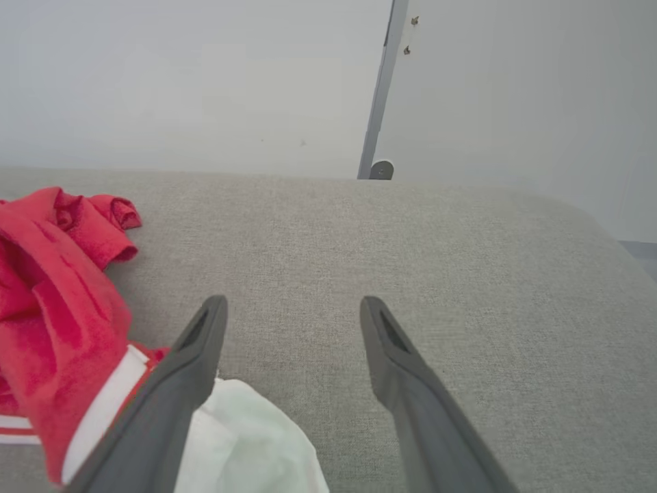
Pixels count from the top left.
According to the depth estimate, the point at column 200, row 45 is forty-three centimetres from the camera.
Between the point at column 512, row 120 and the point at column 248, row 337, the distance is sixty-one centimetres.
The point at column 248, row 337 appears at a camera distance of twenty-two centimetres.
